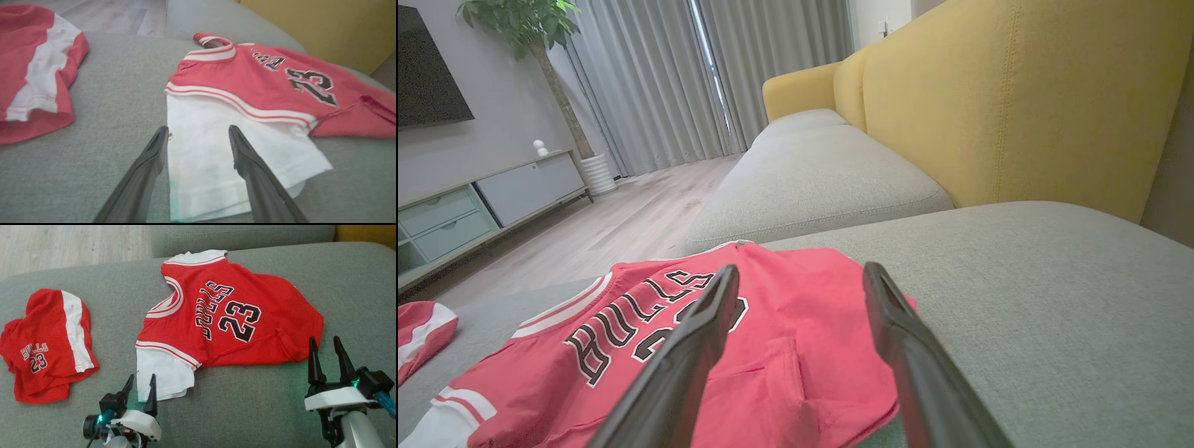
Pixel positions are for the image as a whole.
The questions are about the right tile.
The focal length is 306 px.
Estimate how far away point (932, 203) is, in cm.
56.7
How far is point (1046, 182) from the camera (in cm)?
48.7
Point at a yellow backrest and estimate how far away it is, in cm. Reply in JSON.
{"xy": [1019, 106], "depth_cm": 44.7}
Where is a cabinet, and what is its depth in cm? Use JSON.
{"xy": [492, 199], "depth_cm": 186.4}
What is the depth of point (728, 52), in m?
3.162
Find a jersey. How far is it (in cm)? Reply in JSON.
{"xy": [552, 367], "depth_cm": 22.6}
